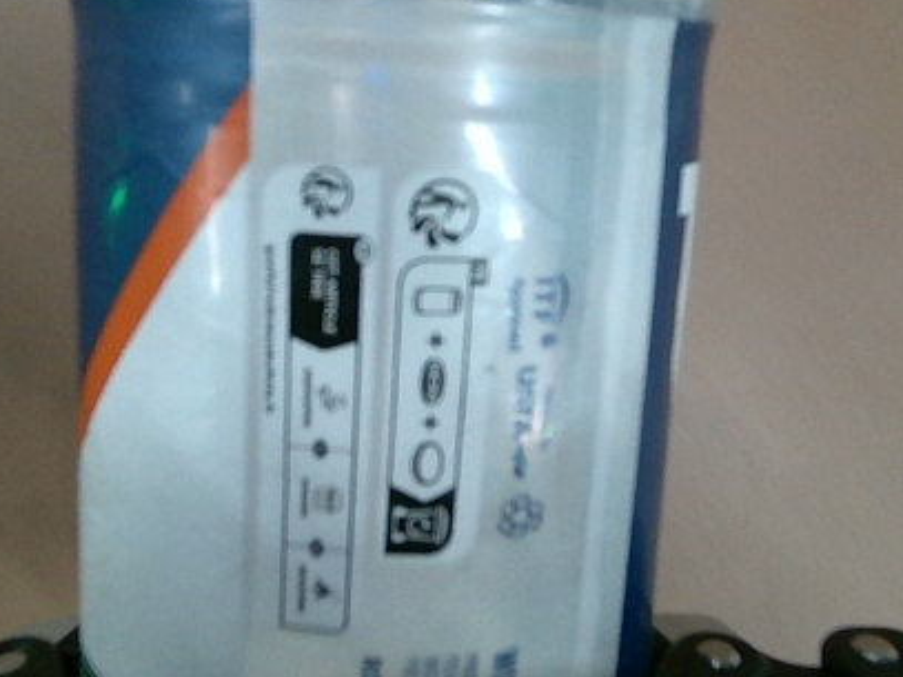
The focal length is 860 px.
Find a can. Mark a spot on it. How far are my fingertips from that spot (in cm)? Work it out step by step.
Where the fingertips would meet: pixel (374, 549), depth ≈ 16.4 cm
Can: pixel (389, 134), depth ≈ 9.0 cm
Ahead = object depth − fingertip depth = 9.0 − 16.4 = -7.4 cm
Right of the fingertips ≈ 0.6 cm
Down from the fingertips ≈ -7.0 cm
Straight-line distance = √(ahead² + right² + down²) = √((-7.4)² + 0.6² + (-7.0)²) = 10.2 cm
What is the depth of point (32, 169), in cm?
29.4
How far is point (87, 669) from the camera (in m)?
0.100
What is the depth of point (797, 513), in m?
0.315
